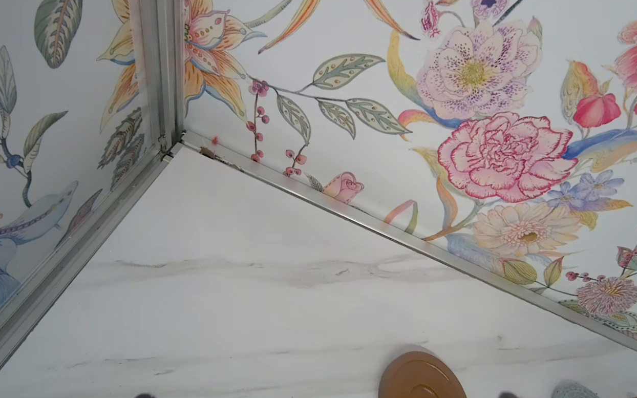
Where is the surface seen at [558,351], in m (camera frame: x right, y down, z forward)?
(0.346, 0.206, 0.477)

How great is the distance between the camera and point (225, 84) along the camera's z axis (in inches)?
18.79

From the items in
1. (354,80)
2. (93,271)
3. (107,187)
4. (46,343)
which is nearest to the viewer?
(46,343)

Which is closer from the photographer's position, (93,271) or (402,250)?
(93,271)

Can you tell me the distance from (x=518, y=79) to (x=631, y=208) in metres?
0.237

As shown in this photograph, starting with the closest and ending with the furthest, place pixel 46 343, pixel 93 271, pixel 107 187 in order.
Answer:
pixel 46 343 < pixel 93 271 < pixel 107 187

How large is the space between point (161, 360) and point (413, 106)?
1.253 ft

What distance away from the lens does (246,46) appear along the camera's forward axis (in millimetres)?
436

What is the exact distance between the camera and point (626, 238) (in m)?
0.466

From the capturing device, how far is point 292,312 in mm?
399

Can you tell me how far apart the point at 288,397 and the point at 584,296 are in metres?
0.513

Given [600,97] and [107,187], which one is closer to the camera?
[600,97]

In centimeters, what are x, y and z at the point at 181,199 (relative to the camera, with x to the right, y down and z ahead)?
(-17.5, 0.1, 44.6)

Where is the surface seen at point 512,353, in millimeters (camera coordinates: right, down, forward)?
(264, 197, 454)

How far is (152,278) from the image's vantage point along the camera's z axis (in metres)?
0.375

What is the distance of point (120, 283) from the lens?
14.32 inches

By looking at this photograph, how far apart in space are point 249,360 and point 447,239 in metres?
0.352

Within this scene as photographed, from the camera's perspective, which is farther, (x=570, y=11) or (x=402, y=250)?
(x=402, y=250)

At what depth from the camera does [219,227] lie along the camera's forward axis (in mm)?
438

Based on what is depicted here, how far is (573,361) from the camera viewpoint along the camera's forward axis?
0.476 meters

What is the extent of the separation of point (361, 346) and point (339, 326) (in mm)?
33

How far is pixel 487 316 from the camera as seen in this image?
0.479m

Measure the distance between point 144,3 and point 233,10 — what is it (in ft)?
0.315
